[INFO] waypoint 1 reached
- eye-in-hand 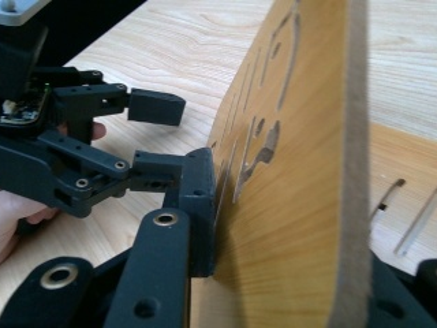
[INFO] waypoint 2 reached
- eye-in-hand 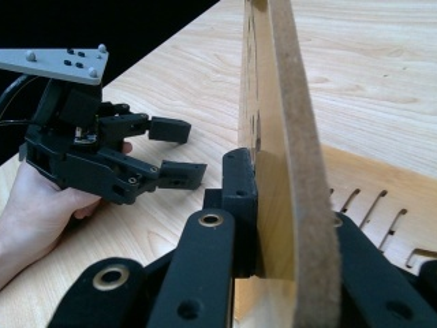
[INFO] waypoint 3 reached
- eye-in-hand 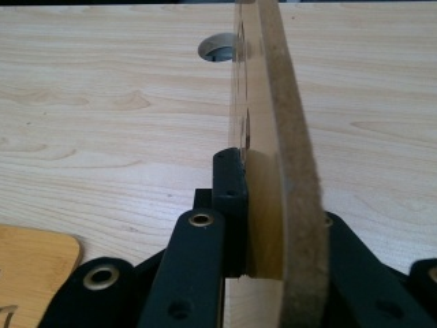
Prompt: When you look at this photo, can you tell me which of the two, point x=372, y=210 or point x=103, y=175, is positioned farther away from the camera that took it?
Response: point x=103, y=175

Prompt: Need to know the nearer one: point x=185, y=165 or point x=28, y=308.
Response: point x=28, y=308

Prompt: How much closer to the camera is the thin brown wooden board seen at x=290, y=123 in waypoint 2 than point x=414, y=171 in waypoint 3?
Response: 136mm

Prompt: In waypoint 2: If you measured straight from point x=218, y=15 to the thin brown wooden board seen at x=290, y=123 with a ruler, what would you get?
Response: 518mm

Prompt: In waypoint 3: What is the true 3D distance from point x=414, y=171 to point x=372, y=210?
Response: 42mm

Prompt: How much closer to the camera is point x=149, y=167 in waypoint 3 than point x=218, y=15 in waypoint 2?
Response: 281mm

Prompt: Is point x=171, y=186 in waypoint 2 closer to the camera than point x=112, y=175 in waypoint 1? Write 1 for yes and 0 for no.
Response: 0

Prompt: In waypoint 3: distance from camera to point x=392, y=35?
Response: 273mm

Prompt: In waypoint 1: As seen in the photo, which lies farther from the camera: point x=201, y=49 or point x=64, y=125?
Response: point x=201, y=49

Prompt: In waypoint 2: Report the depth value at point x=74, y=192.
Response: 241mm

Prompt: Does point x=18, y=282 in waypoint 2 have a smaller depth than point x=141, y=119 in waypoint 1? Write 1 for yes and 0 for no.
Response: 0

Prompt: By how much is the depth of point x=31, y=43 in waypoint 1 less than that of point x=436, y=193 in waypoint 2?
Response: 45mm

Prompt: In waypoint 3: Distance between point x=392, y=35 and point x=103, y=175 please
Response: 286mm

